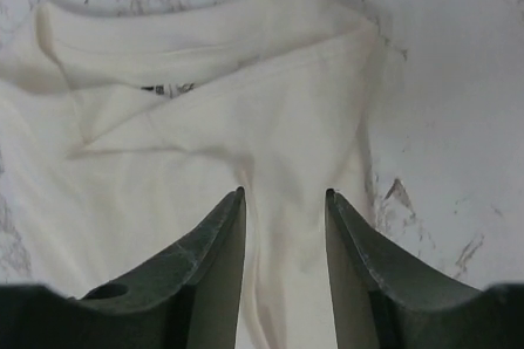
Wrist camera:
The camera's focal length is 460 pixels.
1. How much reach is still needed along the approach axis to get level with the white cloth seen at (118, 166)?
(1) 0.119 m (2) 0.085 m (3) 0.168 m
2
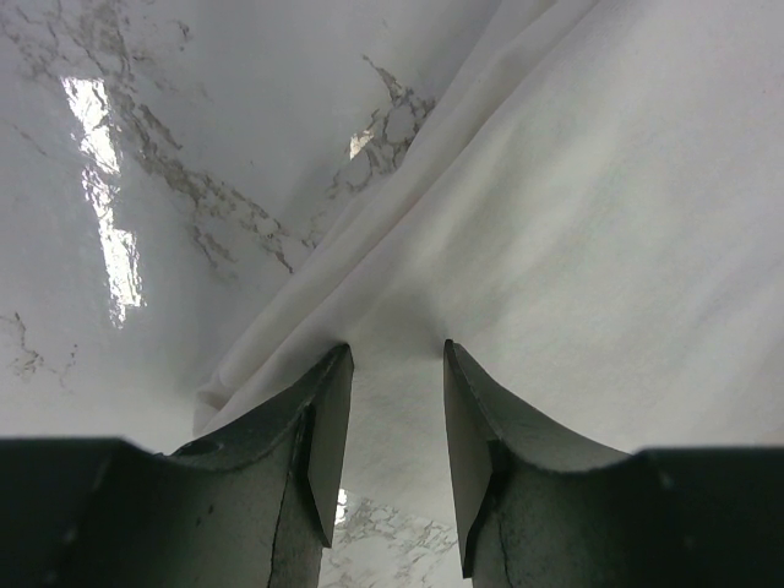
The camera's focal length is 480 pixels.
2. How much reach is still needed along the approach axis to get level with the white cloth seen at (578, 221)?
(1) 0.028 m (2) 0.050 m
1
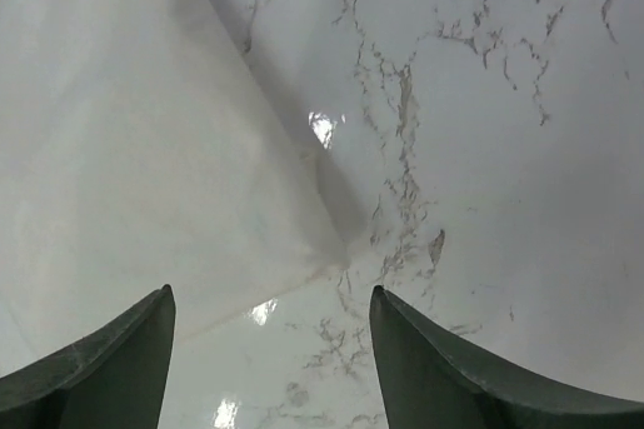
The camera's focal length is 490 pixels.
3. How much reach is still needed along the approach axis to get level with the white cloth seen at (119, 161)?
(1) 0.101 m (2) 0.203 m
1
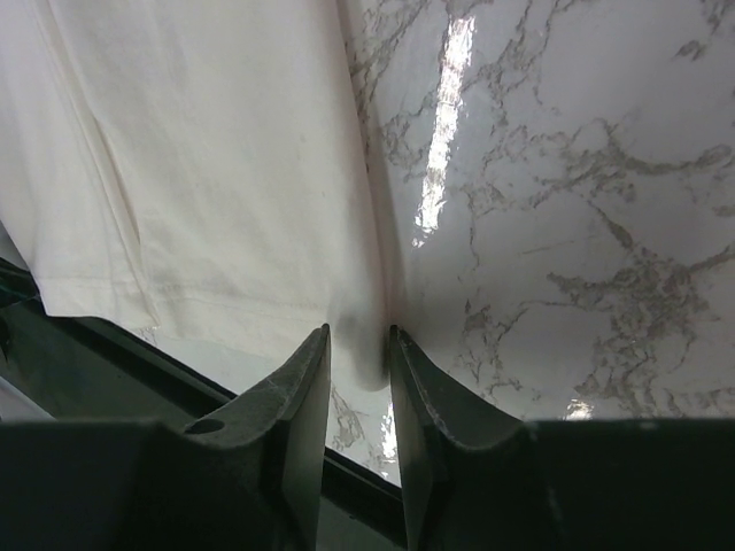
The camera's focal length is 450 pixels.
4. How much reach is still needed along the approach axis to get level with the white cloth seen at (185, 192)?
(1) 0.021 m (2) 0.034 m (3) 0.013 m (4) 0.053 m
4
